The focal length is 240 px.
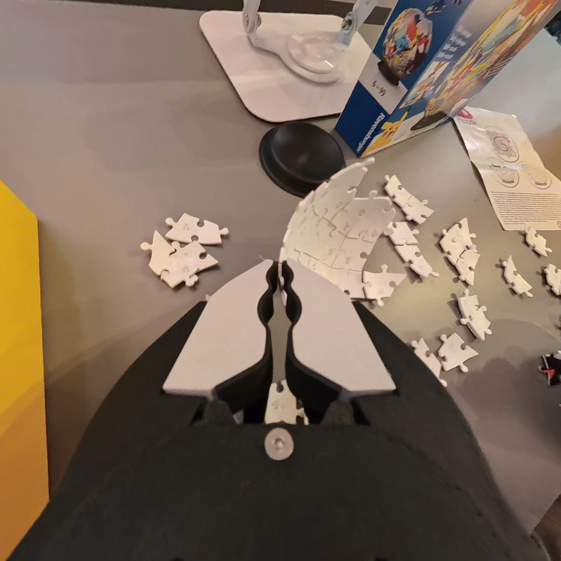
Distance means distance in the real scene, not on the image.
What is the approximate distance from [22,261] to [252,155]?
184mm

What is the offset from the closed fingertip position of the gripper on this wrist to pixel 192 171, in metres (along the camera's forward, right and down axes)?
(0.059, -0.076, -0.084)

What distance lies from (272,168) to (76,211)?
6.13 inches

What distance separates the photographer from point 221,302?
0.09 metres

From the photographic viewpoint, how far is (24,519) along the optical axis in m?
0.10

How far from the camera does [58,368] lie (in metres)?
0.14

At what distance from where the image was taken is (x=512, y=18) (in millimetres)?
189

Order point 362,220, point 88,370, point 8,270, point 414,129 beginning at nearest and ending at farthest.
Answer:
point 8,270 → point 88,370 → point 362,220 → point 414,129

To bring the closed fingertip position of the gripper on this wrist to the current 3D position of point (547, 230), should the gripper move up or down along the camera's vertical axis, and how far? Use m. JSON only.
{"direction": "up", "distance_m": 0.053}

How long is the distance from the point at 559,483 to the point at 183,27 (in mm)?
555

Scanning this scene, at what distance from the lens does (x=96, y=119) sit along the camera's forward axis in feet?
0.64

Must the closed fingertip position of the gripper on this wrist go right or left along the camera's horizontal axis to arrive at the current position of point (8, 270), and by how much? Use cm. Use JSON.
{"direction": "left", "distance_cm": 13.8}

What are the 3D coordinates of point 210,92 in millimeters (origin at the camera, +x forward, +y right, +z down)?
(236, -70, -188)

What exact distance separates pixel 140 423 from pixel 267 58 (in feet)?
1.17

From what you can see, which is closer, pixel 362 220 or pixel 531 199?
pixel 362 220

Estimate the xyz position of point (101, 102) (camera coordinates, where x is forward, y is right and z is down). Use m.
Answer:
(0.201, -0.153, -0.153)

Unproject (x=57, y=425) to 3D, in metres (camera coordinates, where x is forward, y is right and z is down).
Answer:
(0.129, -0.122, 0.079)

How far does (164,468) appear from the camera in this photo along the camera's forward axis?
4.5cm

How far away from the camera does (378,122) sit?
22.3 centimetres

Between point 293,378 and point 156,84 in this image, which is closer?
point 293,378

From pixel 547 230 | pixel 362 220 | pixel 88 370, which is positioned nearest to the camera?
pixel 88 370

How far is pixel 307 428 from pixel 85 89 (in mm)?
301

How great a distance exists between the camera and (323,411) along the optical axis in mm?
72

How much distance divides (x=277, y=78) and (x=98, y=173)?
213mm

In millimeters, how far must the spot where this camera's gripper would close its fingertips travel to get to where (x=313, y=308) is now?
58

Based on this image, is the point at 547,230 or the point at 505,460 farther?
the point at 547,230

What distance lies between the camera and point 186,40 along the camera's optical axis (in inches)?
9.87
